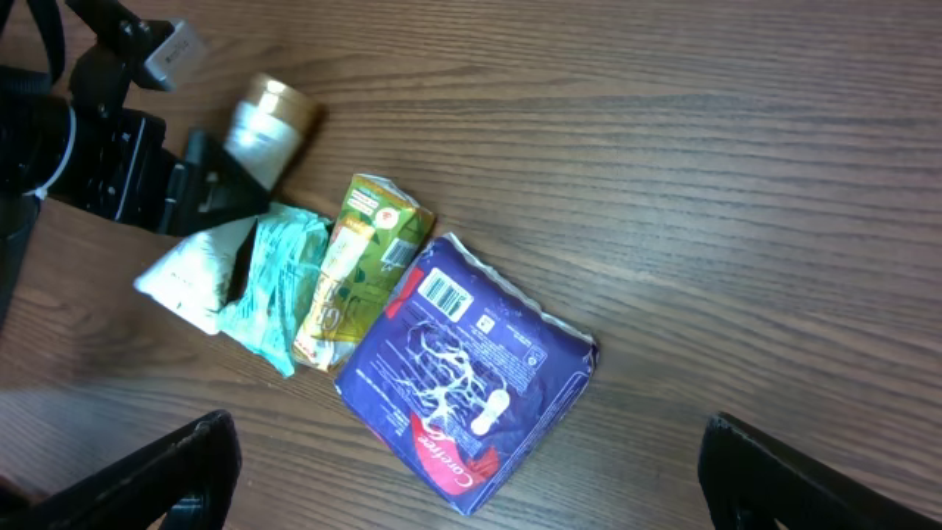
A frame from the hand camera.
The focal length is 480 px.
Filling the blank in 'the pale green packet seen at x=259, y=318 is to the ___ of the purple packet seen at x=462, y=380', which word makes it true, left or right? left
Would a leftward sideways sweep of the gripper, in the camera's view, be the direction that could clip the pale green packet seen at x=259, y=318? yes
